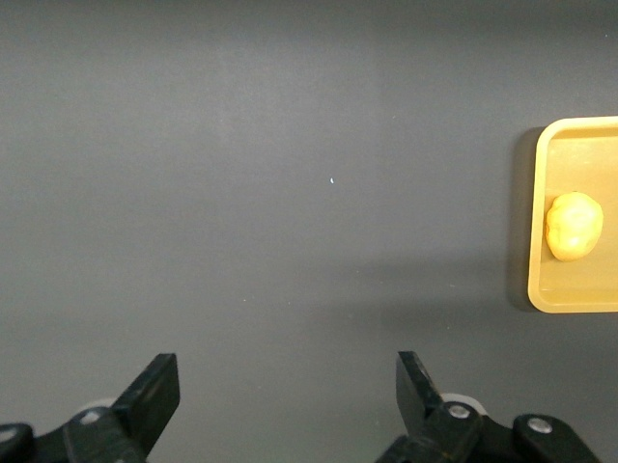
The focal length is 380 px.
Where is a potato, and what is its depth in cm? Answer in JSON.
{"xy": [575, 226], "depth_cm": 46.1}
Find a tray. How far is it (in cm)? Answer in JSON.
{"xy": [536, 232], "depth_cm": 49.8}
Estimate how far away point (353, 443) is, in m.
0.587
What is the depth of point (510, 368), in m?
0.557
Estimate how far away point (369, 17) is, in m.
0.487
